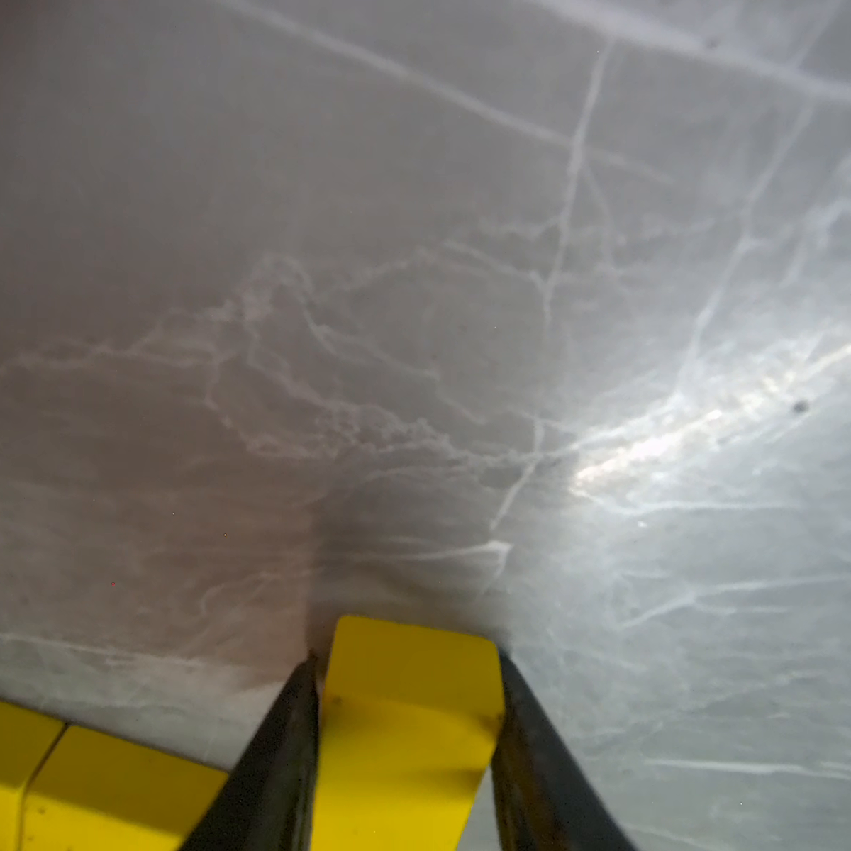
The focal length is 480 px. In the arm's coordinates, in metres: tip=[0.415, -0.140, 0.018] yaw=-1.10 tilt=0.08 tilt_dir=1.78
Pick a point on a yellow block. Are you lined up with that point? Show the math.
Yellow block: at (405, 737)
Spot straight below the gripper: (408, 688)
Gap right in the image ≈ 0.000 m
Gap up in the image ≈ 0.003 m
Image right, in the arm's axes = (cos(yaw), sin(yaw)) = (cos(-1.10), sin(-1.10)) = (0.454, -0.891)
Image up, in the arm's axes = (-sin(yaw), cos(yaw)) = (0.891, 0.454)
Move = gap right × image right + gap up × image up = 0.000 × (0.454, -0.891) + 0.003 × (0.891, 0.454) = (0.003, 0.001) m
Goal = tip + move = (0.415, -0.140) + (0.003, 0.001) = (0.418, -0.139) m
Length of the move = √(0.003² + 0.001²) = 0.003 m
Lined up (within 0.02 m)? 0.003 < 0.02, so yes
